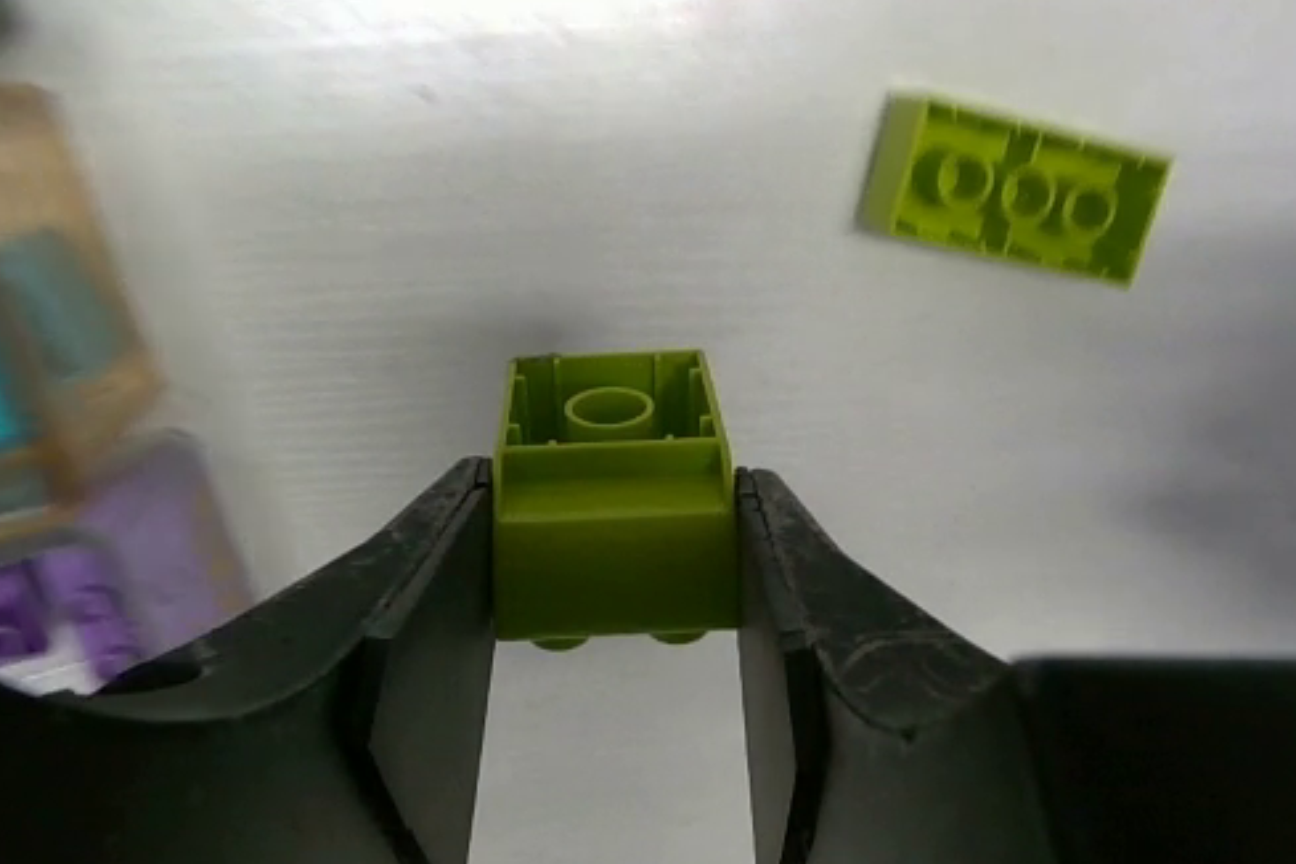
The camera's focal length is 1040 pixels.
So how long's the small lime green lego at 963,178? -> Around 2.6 inches long.
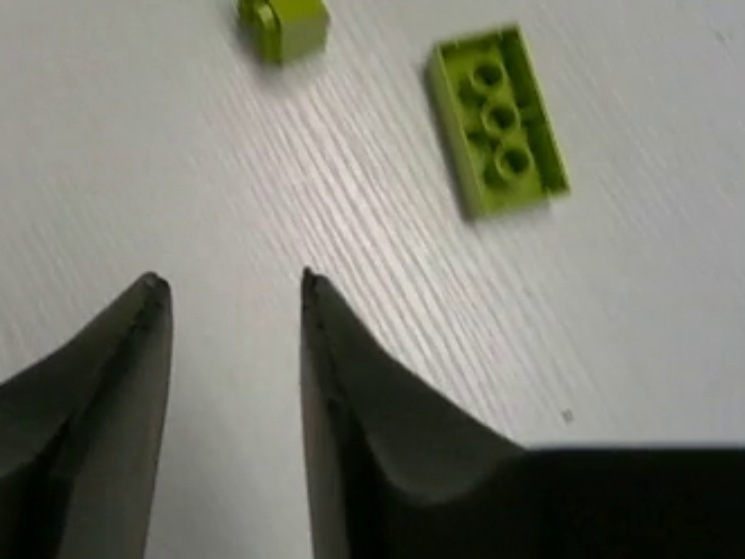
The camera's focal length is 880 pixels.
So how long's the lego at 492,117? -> Around 2.5 inches long.
